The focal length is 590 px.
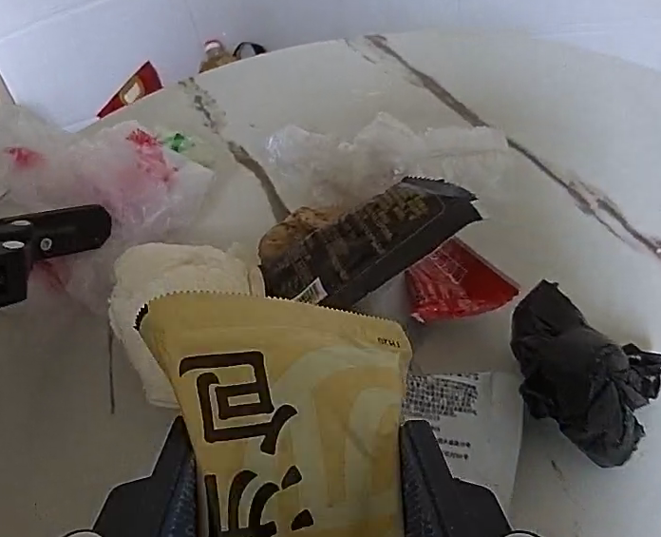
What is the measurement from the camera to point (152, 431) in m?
0.182

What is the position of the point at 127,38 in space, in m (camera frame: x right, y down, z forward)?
(-0.438, -0.509, 1.167)

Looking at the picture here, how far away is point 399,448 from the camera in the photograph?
0.114m

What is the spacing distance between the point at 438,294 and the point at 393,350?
62 mm

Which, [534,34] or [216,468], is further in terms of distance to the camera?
[534,34]

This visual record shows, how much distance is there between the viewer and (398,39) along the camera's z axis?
1.170 ft

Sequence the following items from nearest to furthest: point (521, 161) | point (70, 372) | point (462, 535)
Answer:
point (462, 535) → point (70, 372) → point (521, 161)

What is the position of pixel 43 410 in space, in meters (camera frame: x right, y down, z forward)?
(-0.107, 0.052, 0.197)

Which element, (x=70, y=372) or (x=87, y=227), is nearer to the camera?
(x=87, y=227)

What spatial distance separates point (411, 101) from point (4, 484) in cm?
25.8

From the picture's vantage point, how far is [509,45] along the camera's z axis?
0.327m

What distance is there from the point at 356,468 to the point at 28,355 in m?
0.169

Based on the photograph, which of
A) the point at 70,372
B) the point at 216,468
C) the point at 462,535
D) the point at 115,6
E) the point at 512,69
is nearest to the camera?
the point at 462,535

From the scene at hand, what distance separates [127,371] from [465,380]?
0.393 feet

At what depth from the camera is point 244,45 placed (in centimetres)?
118.1

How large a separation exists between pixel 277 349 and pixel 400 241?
0.242 ft

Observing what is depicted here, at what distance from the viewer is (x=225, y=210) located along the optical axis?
26.0 cm

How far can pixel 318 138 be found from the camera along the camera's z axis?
23.8 centimetres

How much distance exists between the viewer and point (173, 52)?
119.4 centimetres

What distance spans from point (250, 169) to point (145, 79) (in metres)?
1.049

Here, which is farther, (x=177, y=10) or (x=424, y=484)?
(x=177, y=10)

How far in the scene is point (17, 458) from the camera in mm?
183

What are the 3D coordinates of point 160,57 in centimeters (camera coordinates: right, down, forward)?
(-37.0, -46.9, 120.1)
